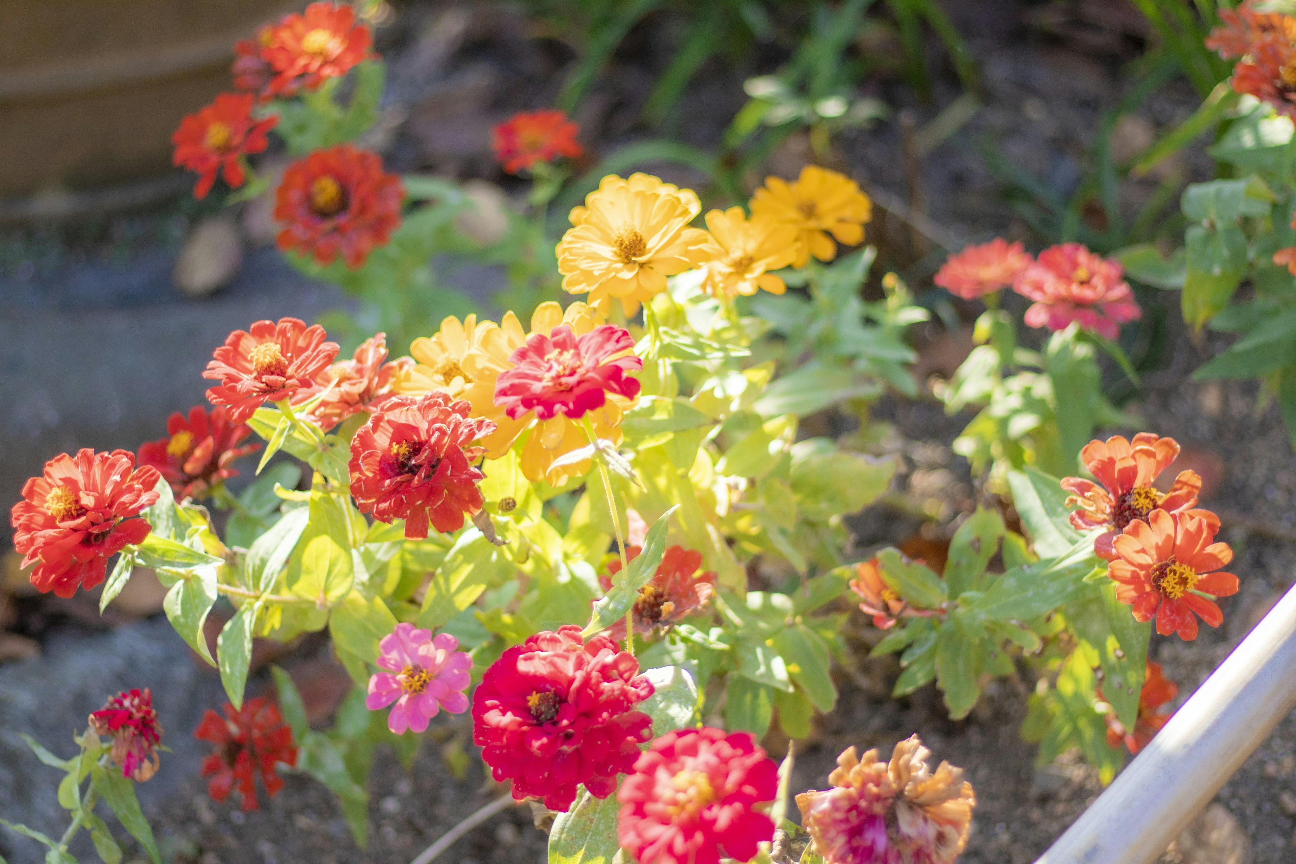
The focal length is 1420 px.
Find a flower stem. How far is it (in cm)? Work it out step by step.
Location: (615, 526)
Edge pixels: (586, 412), (632, 655)
Apparent span = sqrt((632 - 586)**2 + (655 - 412)**2) = 247 px
Physical span ~ 7.8 cm
Distance from the camera = focal length * physical span / apparent span = 1420 * 7.8 / 247 = 44.8 cm
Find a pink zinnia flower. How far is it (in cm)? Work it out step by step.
Location: (568, 372)
Edge pixels: (495, 393), (634, 355)
Apparent span = sqrt((634 - 495)**2 + (393 - 355)**2) = 144 px
Physical span ~ 4.3 cm
Distance from the camera = focal length * physical span / apparent span = 1420 * 4.3 / 144 = 42.4 cm
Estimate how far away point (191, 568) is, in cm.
47.4
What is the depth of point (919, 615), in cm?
52.7
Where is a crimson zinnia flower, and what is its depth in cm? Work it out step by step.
Location: (561, 715)
Edge pixels: (486, 762), (637, 669)
Apparent span = sqrt((637 - 486)**2 + (762 - 669)**2) = 177 px
Physical span ~ 5.2 cm
Distance from the camera = focal length * physical span / apparent span = 1420 * 5.2 / 177 = 41.7 cm
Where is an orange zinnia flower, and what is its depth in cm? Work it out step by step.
Location: (81, 517)
Edge pixels: (31, 583), (134, 454)
Apparent span = sqrt((134 - 31)**2 + (583 - 454)**2) = 165 px
Physical span ~ 5.2 cm
Distance from the camera = focal length * physical span / apparent span = 1420 * 5.2 / 165 = 44.8 cm
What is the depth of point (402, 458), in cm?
43.1
